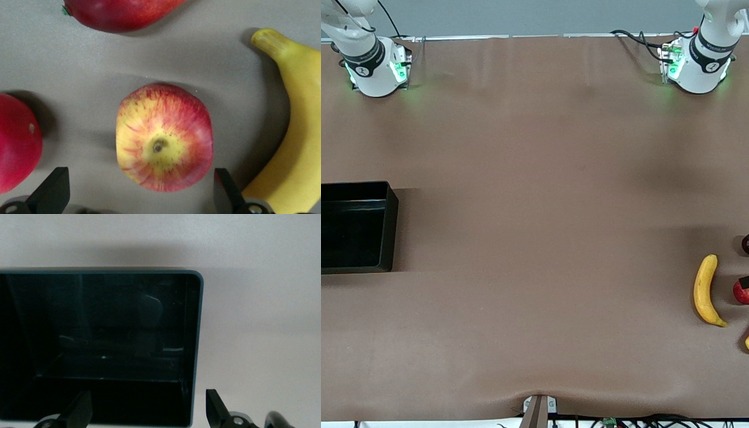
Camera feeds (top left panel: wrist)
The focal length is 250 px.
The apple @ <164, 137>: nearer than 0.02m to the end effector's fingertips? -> No
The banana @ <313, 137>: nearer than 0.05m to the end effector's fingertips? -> No
